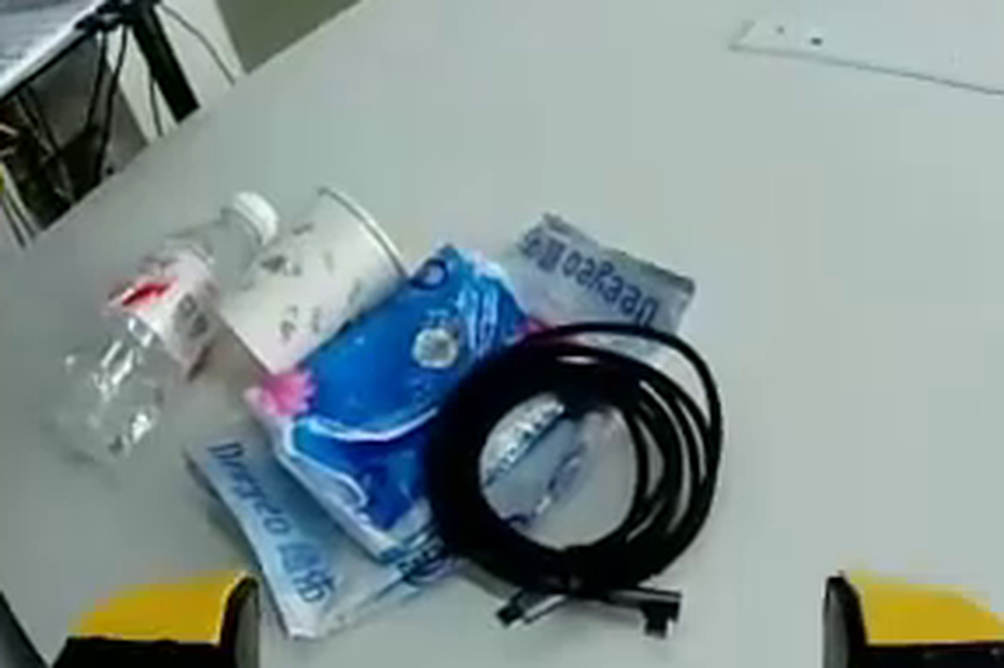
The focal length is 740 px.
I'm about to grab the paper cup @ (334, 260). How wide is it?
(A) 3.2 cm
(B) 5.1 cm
B
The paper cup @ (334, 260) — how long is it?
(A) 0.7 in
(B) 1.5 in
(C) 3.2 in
C
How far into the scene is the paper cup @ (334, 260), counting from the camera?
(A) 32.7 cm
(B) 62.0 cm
A
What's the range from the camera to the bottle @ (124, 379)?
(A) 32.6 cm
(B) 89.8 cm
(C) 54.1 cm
A
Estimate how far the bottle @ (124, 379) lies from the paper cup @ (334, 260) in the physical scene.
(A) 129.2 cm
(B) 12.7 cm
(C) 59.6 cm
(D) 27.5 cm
B
